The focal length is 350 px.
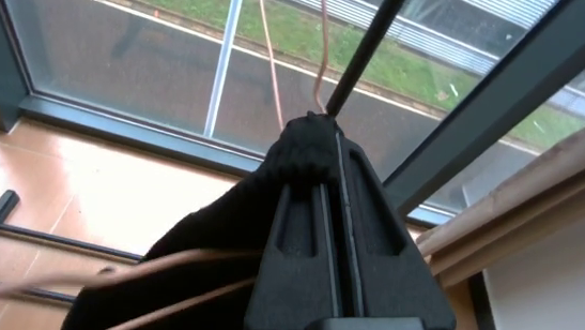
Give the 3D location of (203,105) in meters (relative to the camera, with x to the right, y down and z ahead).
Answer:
(-0.329, -0.225, 1.297)

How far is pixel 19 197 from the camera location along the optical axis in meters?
1.13

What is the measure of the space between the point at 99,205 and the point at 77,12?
24.58 inches

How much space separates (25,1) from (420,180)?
1404 mm

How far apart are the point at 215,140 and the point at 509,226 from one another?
1.13 m

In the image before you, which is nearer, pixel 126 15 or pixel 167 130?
pixel 126 15

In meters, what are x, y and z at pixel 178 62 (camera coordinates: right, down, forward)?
(-0.379, -0.342, 1.151)

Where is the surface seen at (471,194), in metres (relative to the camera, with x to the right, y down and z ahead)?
(0.780, 0.126, 1.468)

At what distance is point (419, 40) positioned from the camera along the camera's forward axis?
970 mm

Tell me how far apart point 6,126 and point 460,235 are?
170.2cm

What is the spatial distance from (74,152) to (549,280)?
1.80 metres

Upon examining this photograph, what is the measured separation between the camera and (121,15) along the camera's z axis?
103.0cm

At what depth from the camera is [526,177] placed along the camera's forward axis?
987 millimetres

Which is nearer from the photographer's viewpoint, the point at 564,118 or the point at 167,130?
the point at 564,118

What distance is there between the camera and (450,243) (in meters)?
1.34

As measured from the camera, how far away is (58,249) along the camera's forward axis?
1.09m

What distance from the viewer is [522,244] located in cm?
113.4

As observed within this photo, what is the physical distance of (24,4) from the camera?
104.0 cm

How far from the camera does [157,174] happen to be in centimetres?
135.4

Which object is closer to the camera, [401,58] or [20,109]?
[401,58]

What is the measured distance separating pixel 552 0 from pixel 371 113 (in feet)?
1.92
